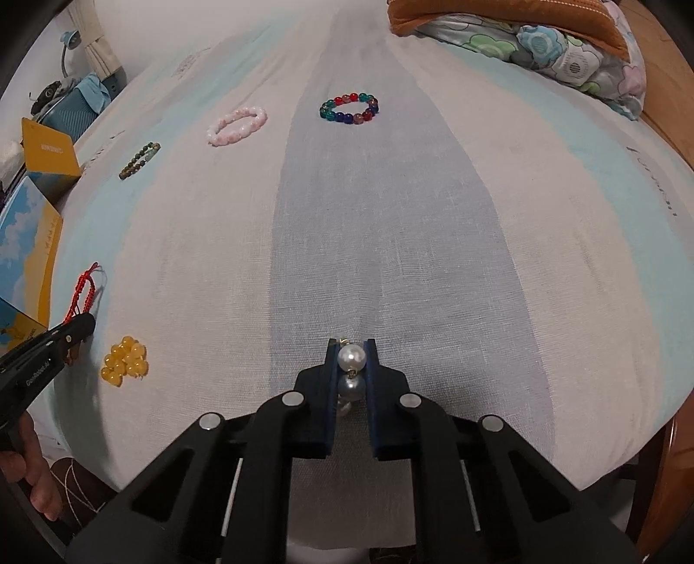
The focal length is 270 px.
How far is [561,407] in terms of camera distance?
0.327 feet

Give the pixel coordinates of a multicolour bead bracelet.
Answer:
(349,108)

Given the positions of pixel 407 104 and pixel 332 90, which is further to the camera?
pixel 332 90

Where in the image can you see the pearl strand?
[351,357]

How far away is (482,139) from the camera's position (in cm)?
20.2

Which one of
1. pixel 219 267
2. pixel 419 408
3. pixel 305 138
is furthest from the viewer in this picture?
pixel 305 138

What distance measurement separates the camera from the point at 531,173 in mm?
178

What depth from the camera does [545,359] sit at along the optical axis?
113 millimetres

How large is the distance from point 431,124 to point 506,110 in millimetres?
132

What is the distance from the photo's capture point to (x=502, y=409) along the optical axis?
0.106 m

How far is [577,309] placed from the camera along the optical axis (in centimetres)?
12.3

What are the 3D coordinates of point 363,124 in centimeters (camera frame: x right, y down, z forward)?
(0.9, -14.6, 21.6)

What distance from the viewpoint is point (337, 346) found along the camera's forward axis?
114mm

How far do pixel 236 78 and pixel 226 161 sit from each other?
0.364m

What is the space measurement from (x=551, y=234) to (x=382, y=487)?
18.6cm

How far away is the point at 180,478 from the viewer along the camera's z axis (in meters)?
0.042

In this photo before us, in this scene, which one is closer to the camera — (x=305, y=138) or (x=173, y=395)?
(x=173, y=395)

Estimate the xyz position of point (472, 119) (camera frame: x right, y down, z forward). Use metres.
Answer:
(0.123, -0.170, 0.221)

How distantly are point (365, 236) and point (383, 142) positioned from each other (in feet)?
0.334
